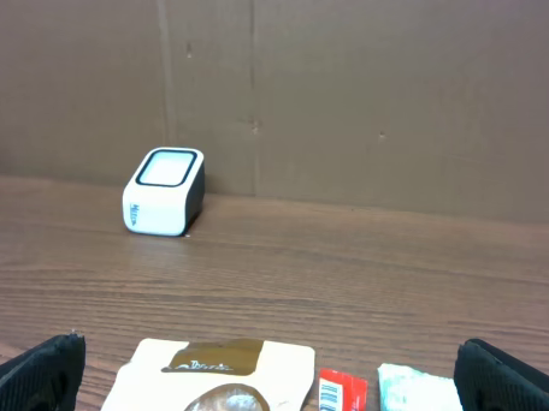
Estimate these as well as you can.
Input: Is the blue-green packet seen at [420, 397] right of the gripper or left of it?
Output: right
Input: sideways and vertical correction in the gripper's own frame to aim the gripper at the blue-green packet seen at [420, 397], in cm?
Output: 10.4 cm right, then 15.7 cm down
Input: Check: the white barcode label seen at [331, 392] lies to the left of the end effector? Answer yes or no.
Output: no
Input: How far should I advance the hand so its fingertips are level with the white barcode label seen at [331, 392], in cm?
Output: 11.4 cm
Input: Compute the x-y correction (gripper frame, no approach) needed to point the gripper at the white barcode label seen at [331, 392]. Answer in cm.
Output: 4.0 cm right, then 14.3 cm down
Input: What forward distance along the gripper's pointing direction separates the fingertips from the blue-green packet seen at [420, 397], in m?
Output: 0.122 m
